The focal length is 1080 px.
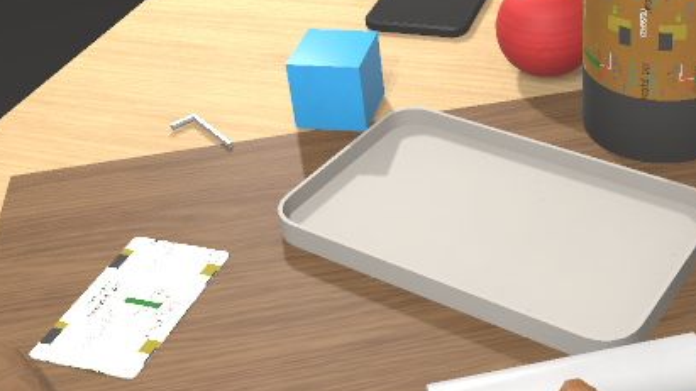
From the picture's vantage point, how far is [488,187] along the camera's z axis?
0.562 m

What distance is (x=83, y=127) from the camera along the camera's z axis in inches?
26.22

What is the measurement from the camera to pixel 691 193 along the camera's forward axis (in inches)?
20.60

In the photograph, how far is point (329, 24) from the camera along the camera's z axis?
74.1 centimetres

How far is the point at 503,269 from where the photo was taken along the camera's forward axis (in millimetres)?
508
